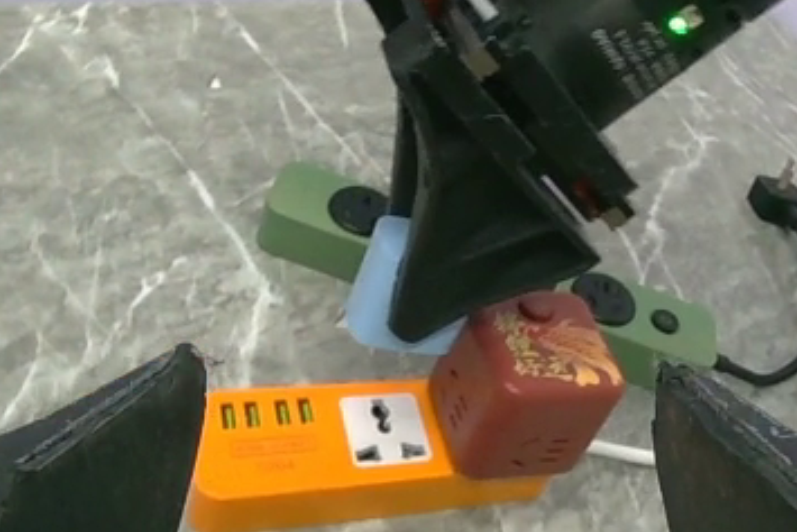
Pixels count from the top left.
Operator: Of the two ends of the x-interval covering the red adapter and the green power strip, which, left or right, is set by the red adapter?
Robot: Left.
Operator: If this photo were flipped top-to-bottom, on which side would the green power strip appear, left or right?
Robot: Right.
